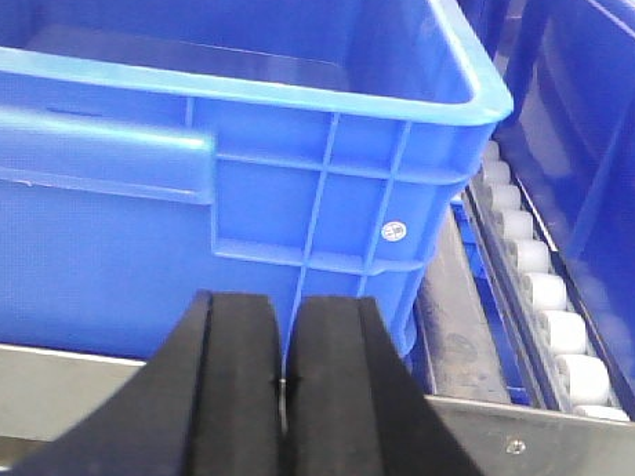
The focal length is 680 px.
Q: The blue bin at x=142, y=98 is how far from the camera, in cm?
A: 24.1
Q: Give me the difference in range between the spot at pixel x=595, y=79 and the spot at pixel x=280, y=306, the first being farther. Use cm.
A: 11.0
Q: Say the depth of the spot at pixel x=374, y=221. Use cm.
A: 28.8
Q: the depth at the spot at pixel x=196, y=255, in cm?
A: 29.5
